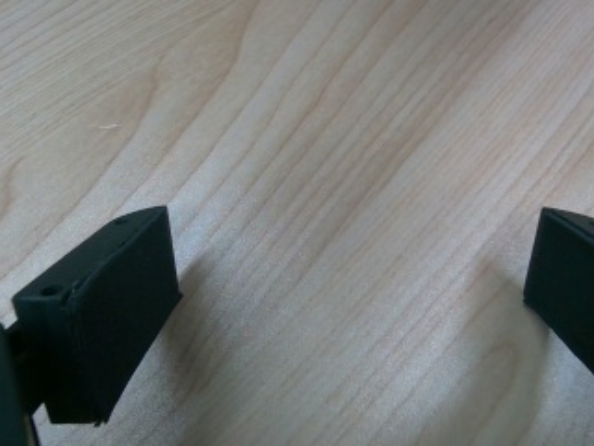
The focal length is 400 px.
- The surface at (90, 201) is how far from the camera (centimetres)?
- The distance between the lens and the surface at (90, 201) is 11.3 centimetres.
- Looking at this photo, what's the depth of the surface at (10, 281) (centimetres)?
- The depth of the surface at (10, 281) is 10.4 centimetres.
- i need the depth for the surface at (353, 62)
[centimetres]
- The surface at (353, 62) is at a depth of 13.0 centimetres.
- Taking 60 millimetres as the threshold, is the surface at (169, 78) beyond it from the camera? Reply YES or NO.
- YES
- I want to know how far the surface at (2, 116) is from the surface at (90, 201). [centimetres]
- The 3D distance between the surface at (2, 116) and the surface at (90, 201) comes to 4.5 centimetres.
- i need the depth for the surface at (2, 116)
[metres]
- The distance from the camera to the surface at (2, 116) is 0.127 metres.
